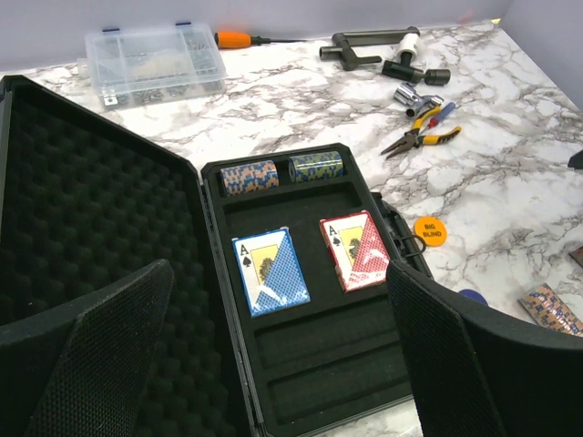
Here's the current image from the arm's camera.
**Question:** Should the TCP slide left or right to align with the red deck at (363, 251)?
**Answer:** Confirmed: right.

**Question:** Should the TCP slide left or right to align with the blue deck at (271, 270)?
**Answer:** Confirmed: left.

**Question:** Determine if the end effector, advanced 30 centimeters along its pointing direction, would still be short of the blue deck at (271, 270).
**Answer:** Nope.

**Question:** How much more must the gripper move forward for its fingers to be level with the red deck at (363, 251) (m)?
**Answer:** Estimated 0.162 meters.

